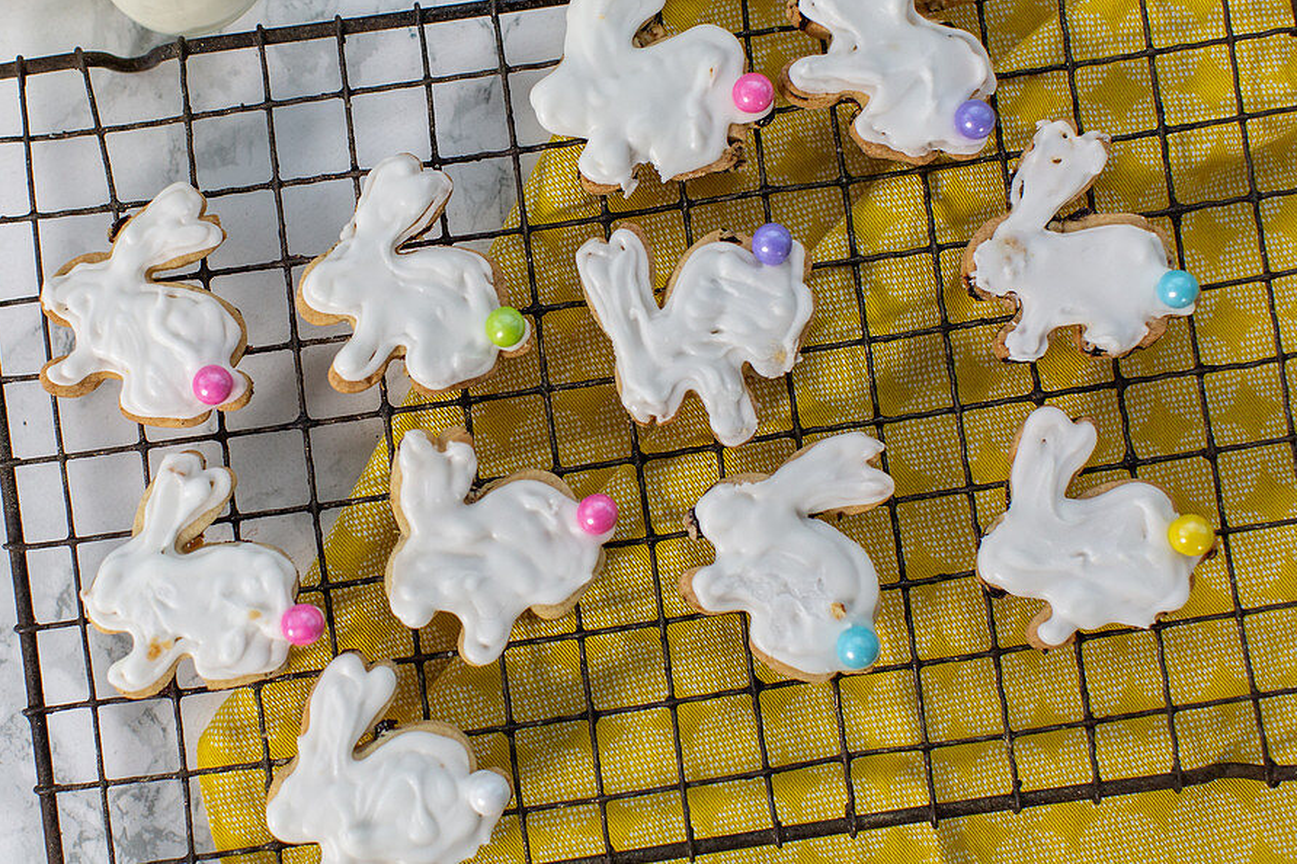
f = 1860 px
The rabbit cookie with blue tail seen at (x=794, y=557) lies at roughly 507mm from the camera.
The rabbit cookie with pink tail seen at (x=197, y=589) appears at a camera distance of 508mm.
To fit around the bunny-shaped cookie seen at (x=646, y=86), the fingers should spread 62mm.
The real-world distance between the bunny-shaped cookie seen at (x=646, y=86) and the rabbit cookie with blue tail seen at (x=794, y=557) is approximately 135mm.
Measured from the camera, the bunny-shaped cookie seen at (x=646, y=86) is 515mm away.
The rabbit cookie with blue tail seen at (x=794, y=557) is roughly 61mm across.
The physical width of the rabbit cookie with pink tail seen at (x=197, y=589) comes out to 58mm.
